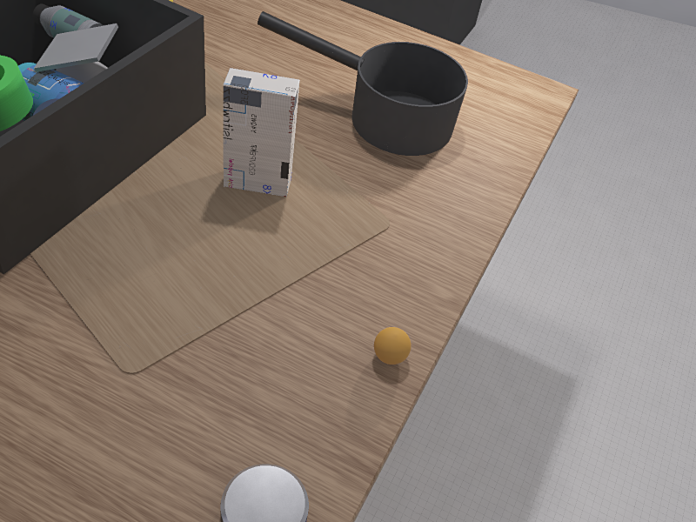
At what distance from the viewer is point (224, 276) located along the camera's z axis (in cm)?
94.3

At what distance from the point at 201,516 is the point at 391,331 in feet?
0.949

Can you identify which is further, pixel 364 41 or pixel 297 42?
pixel 364 41

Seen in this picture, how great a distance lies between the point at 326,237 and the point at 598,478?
1.058 m

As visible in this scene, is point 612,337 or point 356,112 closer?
point 356,112

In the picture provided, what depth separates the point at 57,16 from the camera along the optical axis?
1076 millimetres

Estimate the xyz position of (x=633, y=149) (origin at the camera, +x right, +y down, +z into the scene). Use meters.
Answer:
(0.982, -0.384, 2.564)

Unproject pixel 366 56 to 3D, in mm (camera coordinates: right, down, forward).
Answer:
(29, -318, 1164)

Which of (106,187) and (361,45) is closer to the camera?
(106,187)

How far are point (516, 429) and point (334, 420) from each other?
1.046 metres

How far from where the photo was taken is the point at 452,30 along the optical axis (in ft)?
8.723

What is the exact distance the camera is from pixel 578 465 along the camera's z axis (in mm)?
1718

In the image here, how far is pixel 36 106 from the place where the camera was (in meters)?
0.983

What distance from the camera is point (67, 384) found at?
2.679ft

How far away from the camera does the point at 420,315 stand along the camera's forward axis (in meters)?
0.943

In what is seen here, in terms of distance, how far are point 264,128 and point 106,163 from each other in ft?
0.704

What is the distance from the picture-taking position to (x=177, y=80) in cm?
104.1
